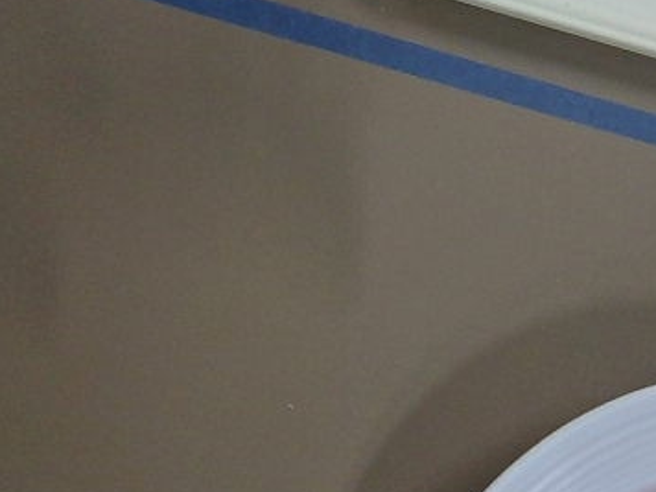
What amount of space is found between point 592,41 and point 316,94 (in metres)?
0.094

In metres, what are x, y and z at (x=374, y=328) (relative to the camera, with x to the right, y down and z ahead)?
(0.015, 0.026, 0.271)

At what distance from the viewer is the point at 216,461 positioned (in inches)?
10.49

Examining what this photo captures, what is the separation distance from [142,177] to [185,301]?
0.040 meters

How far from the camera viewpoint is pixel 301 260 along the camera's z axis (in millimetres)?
269

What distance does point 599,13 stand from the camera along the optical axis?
0.895ft

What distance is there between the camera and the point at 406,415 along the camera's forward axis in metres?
0.271

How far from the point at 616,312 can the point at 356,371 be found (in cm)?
8.8

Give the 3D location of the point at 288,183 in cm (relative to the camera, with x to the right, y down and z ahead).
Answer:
(-1.2, -2.0, 27.0)

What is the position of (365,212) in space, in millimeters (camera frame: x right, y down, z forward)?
(12, -11, 271)

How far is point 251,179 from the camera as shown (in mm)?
269

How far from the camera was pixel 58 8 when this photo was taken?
26.5 centimetres

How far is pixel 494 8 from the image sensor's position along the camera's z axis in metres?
0.264

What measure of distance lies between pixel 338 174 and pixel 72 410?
4.20 inches

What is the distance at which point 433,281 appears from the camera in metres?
0.272

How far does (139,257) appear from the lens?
10.47 inches

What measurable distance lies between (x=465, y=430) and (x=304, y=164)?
0.324ft

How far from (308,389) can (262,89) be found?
9.5 centimetres

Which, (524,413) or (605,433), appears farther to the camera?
(524,413)

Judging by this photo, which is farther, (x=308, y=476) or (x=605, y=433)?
(x=308, y=476)
